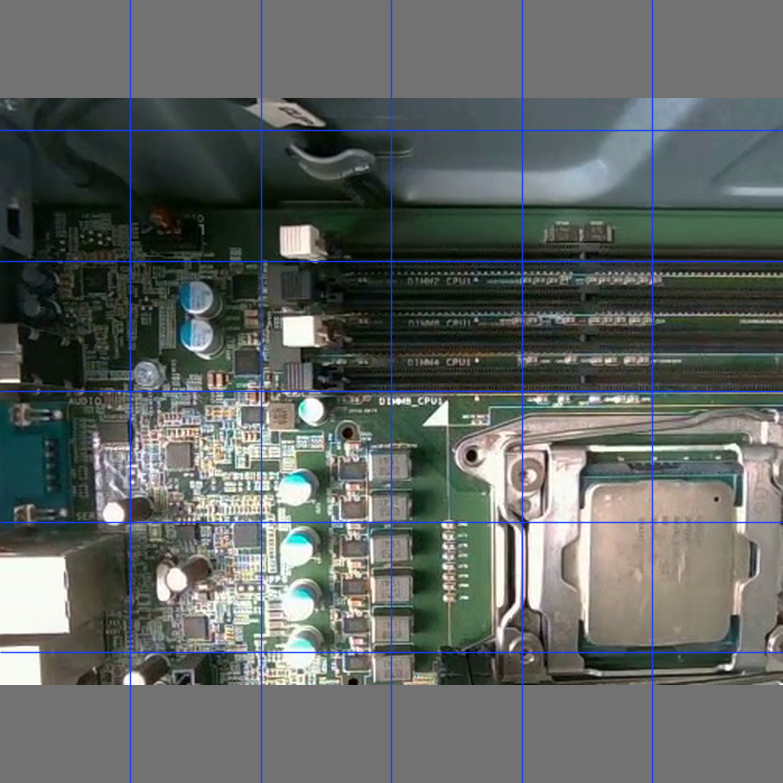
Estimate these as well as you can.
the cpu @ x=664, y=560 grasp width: 3.8 centimeters
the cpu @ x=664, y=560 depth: 15.8 centimeters
